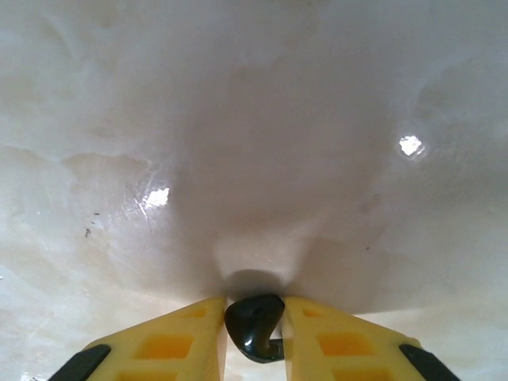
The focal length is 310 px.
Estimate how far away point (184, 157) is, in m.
0.06
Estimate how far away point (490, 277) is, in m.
0.08
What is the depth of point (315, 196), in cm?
6.7
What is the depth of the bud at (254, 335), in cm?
8.7
